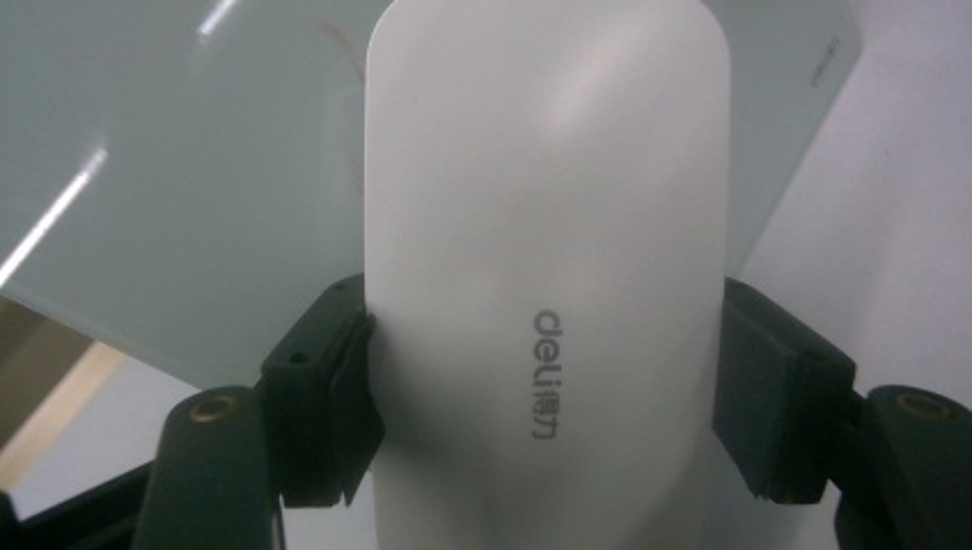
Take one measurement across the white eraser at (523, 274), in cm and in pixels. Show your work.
True size ≈ 6.0 cm
Opposite edges: (365, 274), (723, 274)
Size in the image = 723 − 365 = 358 px
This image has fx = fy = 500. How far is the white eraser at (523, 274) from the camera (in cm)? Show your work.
Distance from the camera = focal length × true size ÷ size in the image = 500 × 6.0 ÷ 358 = 8.4 cm
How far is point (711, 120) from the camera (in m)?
0.081
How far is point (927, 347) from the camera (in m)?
0.136
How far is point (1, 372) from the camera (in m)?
1.090
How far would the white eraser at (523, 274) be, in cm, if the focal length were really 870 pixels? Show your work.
Distance from the camera = focal length × true size ÷ size in the image = 870 × 6.0 ÷ 358 = 14.6 cm
